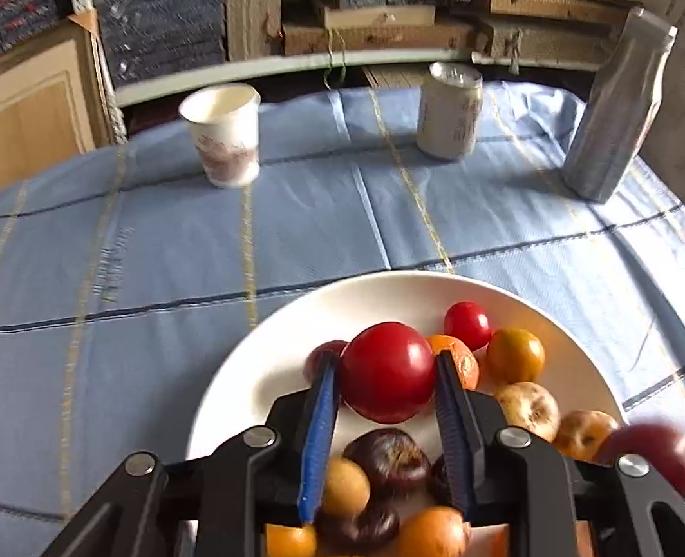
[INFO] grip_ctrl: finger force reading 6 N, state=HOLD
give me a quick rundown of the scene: A gripper is over a table covered with a blue cloth, above a white dish of mixed round produce in reds, oranges, browns and tans. A paper cup, a can and a silver bottle stand toward the back of the table. Behind it there are wooden items and some dark stacked material.
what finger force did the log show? 6 N
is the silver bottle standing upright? Yes, it's upright
What's the z-distance of point (x=362, y=253) from the camera (inches)? 12.5
Now determine: the can at (x=449, y=109) or point (x=279, y=499), which is farther from the camera? can at (x=449, y=109)
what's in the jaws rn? A shiny round red item, looks like a tomato
Depth reading at the blue tablecloth at (x=102, y=260) (inches)? 12.5
